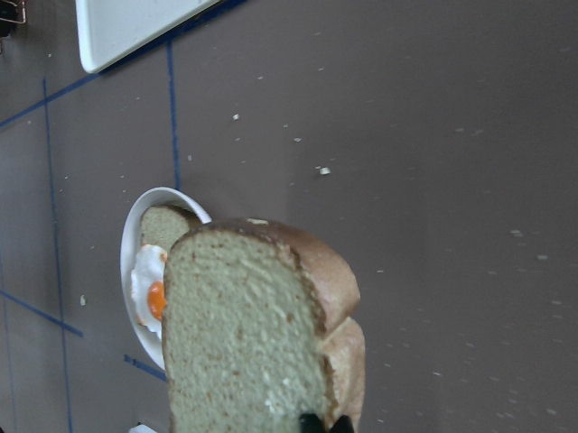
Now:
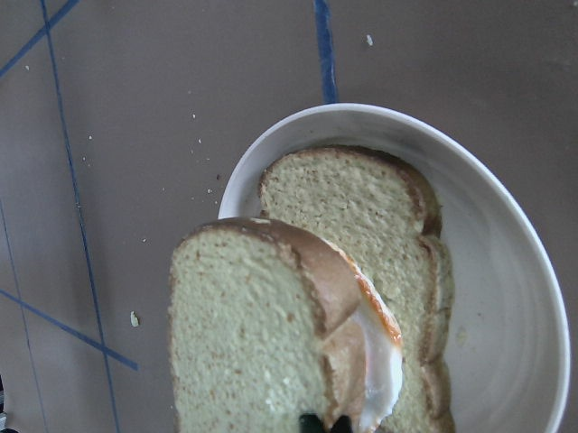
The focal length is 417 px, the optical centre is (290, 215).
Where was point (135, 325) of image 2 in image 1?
[83, 304]
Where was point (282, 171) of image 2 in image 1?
[149, 214]
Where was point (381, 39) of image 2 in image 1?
[194, 158]
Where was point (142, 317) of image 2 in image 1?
[88, 298]
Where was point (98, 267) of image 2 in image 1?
[63, 265]
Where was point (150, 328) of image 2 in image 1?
[91, 306]
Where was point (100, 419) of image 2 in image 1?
[55, 380]
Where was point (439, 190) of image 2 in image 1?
hidden
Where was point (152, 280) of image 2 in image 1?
[95, 273]
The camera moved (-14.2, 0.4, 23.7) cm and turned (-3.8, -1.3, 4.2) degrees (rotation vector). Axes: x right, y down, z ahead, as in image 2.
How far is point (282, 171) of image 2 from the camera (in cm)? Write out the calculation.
Same point in image 1: (149, 214)
Lens distortion: small
Without the rotation = (149, 214) rotated by (3.8, 1.3, -4.2) degrees = (159, 196)
Parallax in x = 159 - 282 = -123 px
Pixels from centre = 159 - 290 = -131 px
Depth = (focal length * move right - pixels from centre * move ahead) / parallax = (417 * (-14.2) - (-131) * 23.7) / (-123) = (-5921.4 - (-3104.7)) / (-123) = -2816.7 / (-123) = 22.9 cm
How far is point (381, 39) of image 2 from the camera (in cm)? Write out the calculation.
Same point in image 1: (194, 158)
Lens distortion: small
Without the rotation = (194, 158) rotated by (3.8, 1.3, -4.2) degrees = (198, 137)
Parallax in x = 198 - 381 = -183 px
Pixels from centre = 198 - 290 = -92 px
Depth = (focal length * move right - pixels from centre * move ahead) / parallax = (417 * (-14.2) - (-92) * 23.7) / (-183) = (-5921.4 - (-2180.4)) / (-183) = -3741 / (-183) = 20.4 cm
